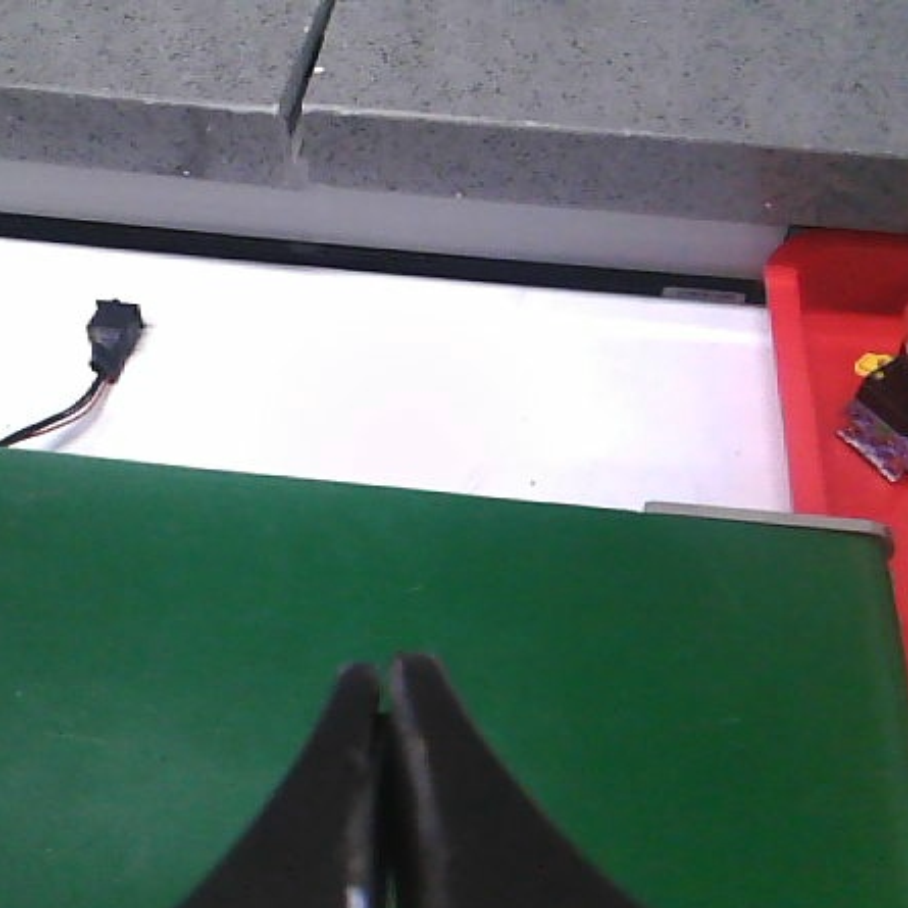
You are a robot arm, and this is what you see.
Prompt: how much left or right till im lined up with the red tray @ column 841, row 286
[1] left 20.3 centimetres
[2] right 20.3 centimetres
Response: [2]

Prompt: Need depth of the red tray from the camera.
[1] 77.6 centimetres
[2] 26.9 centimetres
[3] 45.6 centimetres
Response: [3]

